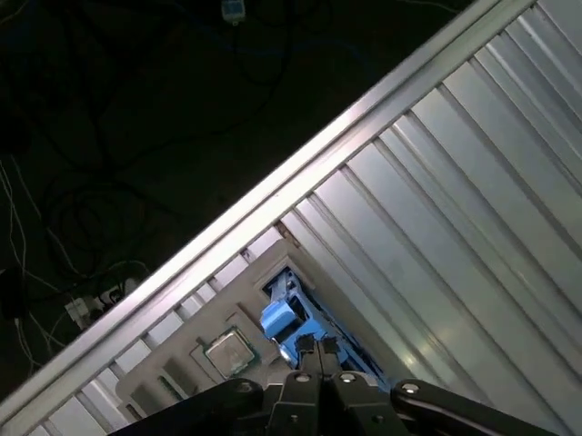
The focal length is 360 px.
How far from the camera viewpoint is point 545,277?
0.33 m

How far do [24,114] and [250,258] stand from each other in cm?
117.3

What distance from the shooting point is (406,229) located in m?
0.33

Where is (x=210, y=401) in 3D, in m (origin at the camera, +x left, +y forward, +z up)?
(0.022, 0.099, -0.050)

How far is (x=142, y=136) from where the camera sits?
1120mm

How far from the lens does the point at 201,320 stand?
317mm

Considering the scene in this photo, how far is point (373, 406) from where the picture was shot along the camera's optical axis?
0.09 m

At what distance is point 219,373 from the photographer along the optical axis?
1.012 feet

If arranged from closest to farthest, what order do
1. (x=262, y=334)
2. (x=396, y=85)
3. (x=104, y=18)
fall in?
(x=262, y=334)
(x=396, y=85)
(x=104, y=18)

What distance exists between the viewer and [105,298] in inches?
43.76

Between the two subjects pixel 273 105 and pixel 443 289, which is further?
pixel 273 105

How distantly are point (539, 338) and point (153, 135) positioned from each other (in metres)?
1.10

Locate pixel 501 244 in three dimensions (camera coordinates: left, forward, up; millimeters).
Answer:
(-197, 333, -21)

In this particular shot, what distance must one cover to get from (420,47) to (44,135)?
1.19 meters

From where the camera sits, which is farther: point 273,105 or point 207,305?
point 273,105

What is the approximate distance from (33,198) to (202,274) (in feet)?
3.57

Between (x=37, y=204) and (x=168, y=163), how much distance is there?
43.6 cm

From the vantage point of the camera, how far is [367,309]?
0.33 metres

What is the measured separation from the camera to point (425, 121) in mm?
332

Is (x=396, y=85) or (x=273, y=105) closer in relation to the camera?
(x=396, y=85)

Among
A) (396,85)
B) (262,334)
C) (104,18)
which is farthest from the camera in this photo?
(104,18)

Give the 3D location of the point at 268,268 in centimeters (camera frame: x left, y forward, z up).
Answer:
(1.9, 31.7, -4.0)

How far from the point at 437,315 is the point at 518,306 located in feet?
0.26
